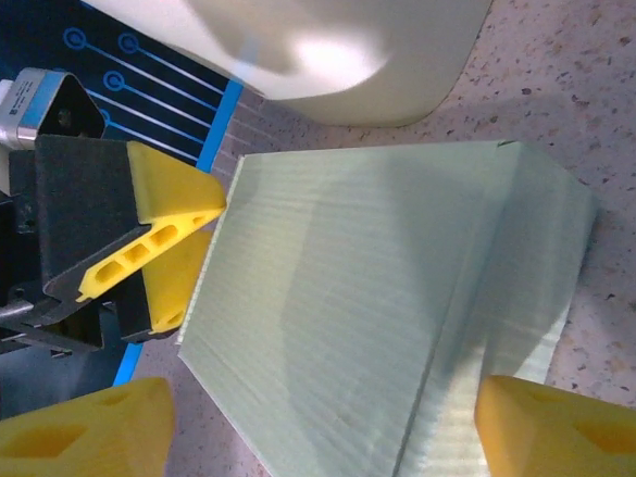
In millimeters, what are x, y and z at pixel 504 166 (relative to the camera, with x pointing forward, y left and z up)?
(91, -40, 15)

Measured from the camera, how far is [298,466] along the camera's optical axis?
11.2 centimetres

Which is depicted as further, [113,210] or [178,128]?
[178,128]

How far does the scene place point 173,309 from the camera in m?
0.213

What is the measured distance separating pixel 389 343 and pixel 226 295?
0.313 ft

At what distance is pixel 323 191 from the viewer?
0.142m

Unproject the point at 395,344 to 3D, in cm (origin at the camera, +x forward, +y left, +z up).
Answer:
(9.8, -1.8, -2.5)

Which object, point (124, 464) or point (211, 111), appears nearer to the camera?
point (124, 464)

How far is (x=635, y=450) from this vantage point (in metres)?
0.066

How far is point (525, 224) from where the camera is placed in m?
0.095

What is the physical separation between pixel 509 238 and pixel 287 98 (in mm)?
149

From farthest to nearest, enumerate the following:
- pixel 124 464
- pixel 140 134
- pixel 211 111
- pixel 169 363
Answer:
pixel 211 111, pixel 140 134, pixel 169 363, pixel 124 464

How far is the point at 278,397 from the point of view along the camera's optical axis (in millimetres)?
128

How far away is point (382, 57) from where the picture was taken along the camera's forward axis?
0.535 feet

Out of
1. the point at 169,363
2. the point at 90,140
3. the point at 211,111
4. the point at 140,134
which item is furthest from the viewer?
the point at 211,111

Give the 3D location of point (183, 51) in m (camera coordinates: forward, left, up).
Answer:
(0.203, 0.064, 0.090)

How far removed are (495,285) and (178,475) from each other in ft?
0.799

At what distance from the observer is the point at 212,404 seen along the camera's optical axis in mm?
246

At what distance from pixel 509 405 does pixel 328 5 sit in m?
0.134

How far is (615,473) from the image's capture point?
0.055 m

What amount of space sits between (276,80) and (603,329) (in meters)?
0.159

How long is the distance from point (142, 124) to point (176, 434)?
0.284 metres

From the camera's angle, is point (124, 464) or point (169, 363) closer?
point (124, 464)
